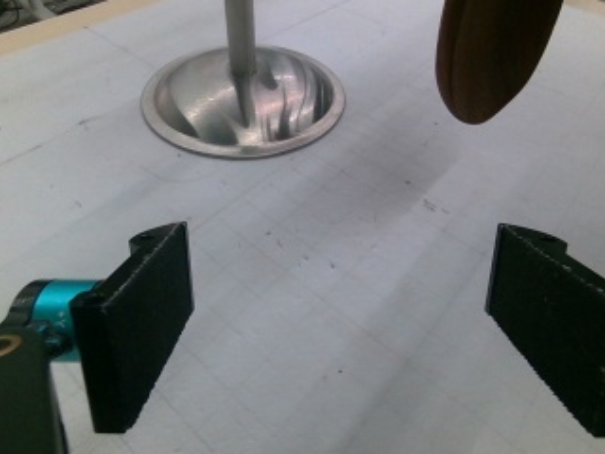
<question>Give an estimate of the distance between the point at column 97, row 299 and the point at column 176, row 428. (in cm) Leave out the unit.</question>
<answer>11.4</answer>
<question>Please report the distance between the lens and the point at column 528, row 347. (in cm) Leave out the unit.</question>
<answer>8.5</answer>
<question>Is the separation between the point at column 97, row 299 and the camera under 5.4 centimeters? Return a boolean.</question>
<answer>False</answer>
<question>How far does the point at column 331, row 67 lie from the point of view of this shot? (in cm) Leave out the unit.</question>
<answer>33.9</answer>
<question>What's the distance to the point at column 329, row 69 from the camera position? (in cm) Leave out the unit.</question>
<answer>33.0</answer>
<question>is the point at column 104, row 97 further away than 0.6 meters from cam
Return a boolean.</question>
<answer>False</answer>
